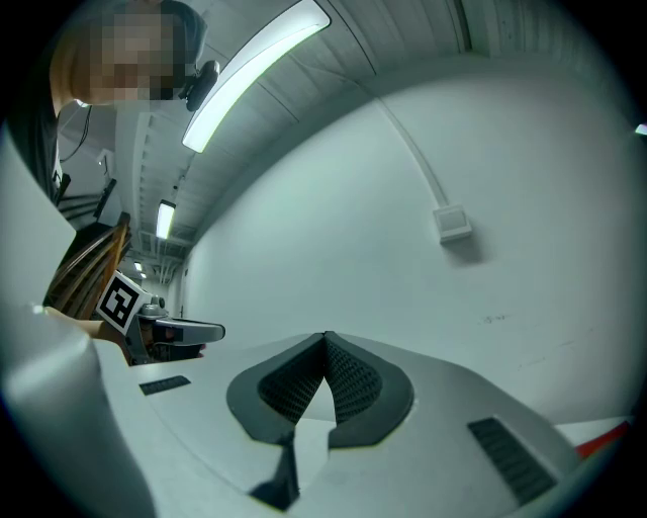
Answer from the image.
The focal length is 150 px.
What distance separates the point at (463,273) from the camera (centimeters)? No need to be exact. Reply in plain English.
The point at (463,273) has a depth from the camera of 31 cm.

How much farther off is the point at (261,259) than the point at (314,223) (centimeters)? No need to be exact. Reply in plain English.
Taking the point at (314,223) as the reference, the point at (261,259) is farther away by 18 cm.

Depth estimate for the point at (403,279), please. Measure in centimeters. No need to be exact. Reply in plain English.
The point at (403,279) appears at a camera distance of 40 cm.

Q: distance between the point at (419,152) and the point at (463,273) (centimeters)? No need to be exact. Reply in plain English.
The actual distance between the point at (419,152) and the point at (463,273) is close to 44 cm.

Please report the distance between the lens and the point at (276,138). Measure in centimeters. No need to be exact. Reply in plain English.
The distance from the camera to the point at (276,138) is 113 cm.

